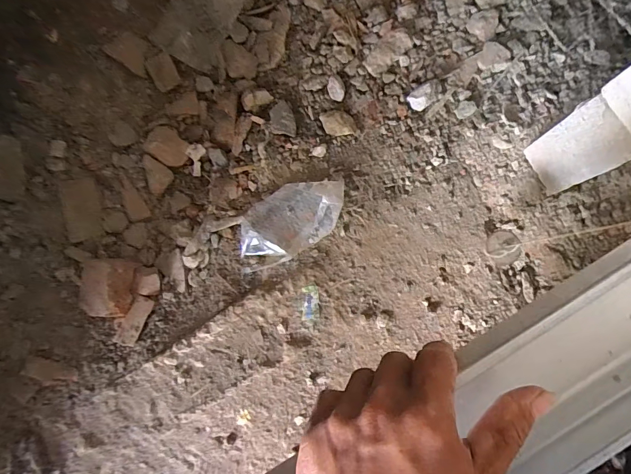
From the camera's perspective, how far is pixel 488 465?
0.18m

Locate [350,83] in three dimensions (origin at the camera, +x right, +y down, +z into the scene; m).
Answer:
(0.056, -0.243, 0.612)

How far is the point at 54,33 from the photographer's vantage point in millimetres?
657

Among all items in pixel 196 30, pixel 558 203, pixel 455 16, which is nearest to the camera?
pixel 558 203

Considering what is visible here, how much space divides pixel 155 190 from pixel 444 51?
0.50 m

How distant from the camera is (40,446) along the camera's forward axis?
57.0 cm

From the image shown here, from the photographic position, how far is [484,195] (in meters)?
0.55

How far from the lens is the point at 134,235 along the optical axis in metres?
0.62

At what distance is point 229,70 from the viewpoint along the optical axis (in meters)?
0.64

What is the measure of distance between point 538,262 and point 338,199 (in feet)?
0.98

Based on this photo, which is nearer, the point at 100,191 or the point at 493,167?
the point at 493,167

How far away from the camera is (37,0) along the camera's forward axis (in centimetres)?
66.4

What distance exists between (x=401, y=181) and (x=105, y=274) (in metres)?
0.45

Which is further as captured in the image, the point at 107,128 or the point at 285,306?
the point at 107,128

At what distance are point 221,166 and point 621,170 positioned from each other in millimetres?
583

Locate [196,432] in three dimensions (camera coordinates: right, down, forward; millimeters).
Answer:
(-170, 280, 558)

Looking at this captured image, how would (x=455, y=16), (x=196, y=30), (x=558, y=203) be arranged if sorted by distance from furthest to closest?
(x=196, y=30), (x=455, y=16), (x=558, y=203)

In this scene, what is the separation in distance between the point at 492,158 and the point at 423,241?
149mm

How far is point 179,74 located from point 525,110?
535 millimetres

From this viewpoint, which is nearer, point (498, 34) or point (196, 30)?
point (498, 34)

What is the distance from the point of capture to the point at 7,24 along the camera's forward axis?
0.65 metres

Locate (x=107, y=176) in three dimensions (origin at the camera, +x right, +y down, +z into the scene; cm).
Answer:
(-33.2, -9.7, 62.7)

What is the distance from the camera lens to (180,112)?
63.7 centimetres
